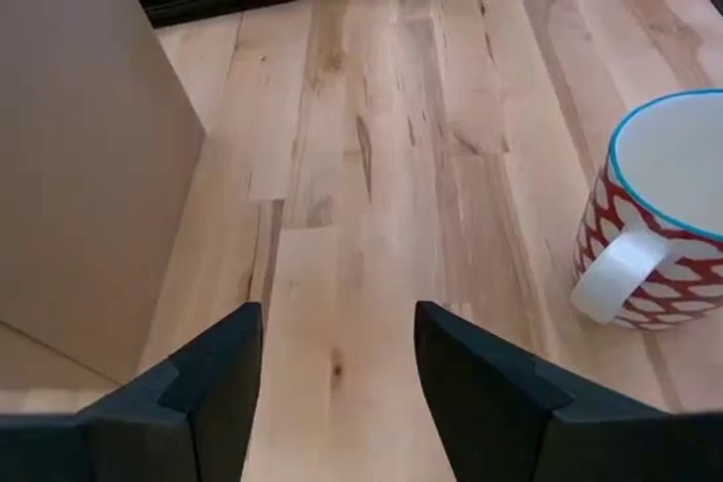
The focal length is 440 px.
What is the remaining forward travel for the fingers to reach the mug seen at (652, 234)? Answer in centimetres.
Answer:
That'd be 7.7 centimetres.
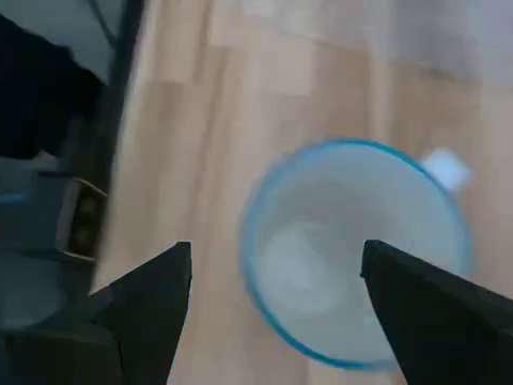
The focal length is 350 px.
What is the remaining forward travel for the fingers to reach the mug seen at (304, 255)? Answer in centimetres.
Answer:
That'd be 10.2 centimetres.
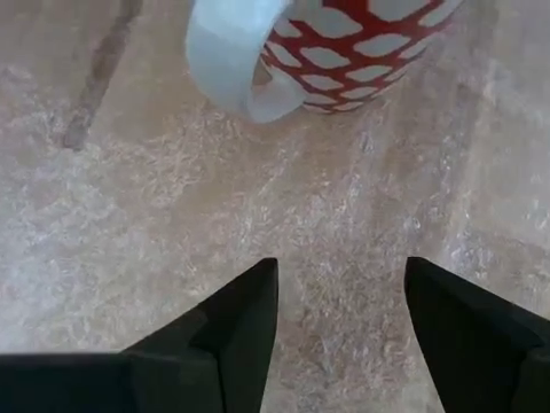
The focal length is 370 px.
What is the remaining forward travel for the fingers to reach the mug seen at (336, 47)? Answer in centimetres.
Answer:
That'd be 2.7 centimetres.
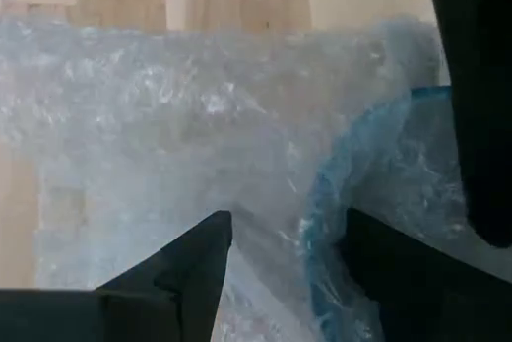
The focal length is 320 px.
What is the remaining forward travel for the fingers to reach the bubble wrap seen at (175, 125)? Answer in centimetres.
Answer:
That'd be 4.5 centimetres.
